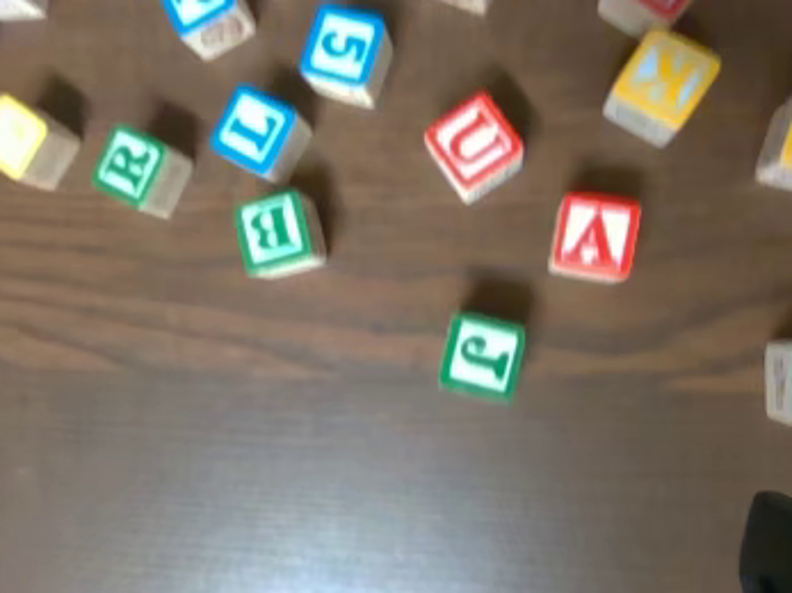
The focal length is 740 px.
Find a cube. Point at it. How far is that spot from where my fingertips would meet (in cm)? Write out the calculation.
Where the fingertips would meet: at (337, 578), depth ~ 9.5 cm
Cube: at (669, 74), depth ~ 28.4 cm
Forward = object depth - fingertip depth = 28.4 - 9.5 = 18.9 cm
Right of the fingertips ~ 12.8 cm
Down from the fingertips ~ -12.4 cm
Straight-line distance = sqrt(forward**2 + right**2 + down**2) = sqrt(18.9**2 + 12.8**2 + (-12.4)**2) = 26.0 cm
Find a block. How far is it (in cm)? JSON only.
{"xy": [213, 21], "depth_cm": 32.7}
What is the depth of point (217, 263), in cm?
35.4
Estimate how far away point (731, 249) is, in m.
0.31
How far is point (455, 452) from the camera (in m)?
0.33
